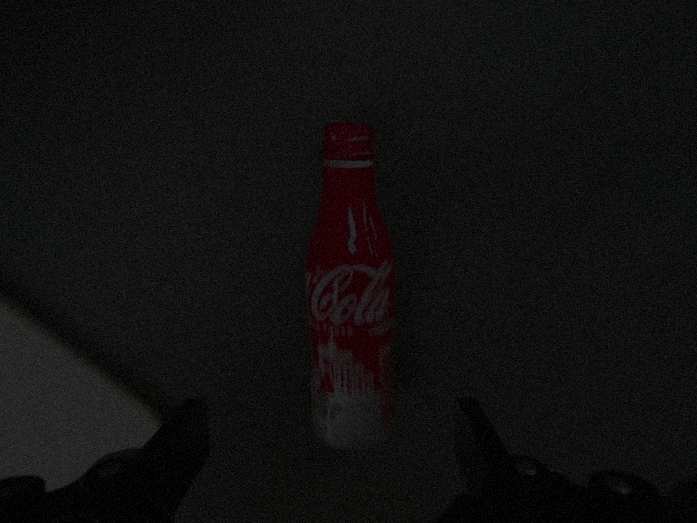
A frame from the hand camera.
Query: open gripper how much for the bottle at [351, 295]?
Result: 4.7 centimeters, roughly.
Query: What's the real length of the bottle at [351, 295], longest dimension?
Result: 17.8 centimeters end to end.
